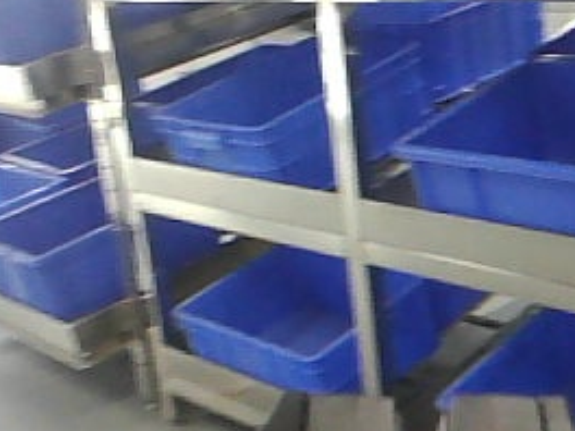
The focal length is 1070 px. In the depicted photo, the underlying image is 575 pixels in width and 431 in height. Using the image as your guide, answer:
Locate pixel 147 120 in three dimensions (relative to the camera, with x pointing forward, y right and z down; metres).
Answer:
(2.151, -0.273, -0.187)

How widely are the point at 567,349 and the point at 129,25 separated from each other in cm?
109.5

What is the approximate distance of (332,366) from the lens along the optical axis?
1.825 m

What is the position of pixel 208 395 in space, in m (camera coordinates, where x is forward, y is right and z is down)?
(2.120, -0.153, 0.351)

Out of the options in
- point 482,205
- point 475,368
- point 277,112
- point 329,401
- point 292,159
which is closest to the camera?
point 329,401

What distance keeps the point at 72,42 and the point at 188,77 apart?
0.297m

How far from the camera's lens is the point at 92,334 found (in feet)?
7.541

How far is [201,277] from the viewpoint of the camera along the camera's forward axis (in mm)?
2378

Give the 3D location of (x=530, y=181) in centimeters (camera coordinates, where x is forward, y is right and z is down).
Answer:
(137.1, 31.5, -4.4)

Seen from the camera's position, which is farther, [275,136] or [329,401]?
[275,136]

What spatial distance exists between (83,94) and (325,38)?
2.720 ft

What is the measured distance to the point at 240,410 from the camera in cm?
205.0

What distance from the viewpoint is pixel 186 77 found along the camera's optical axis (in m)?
2.154

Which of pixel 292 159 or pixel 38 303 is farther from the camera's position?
pixel 38 303

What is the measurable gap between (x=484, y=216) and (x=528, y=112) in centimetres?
32.9

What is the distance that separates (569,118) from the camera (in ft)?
5.585

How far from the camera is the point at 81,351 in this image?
2.272 meters

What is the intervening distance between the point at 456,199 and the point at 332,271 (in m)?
0.706

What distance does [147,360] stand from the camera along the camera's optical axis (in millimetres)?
2288

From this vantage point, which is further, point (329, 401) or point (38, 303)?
point (38, 303)

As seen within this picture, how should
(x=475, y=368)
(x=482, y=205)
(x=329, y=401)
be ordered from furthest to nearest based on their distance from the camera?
1. (x=475, y=368)
2. (x=482, y=205)
3. (x=329, y=401)

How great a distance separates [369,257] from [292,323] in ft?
2.009

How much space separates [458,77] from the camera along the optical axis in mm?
2079
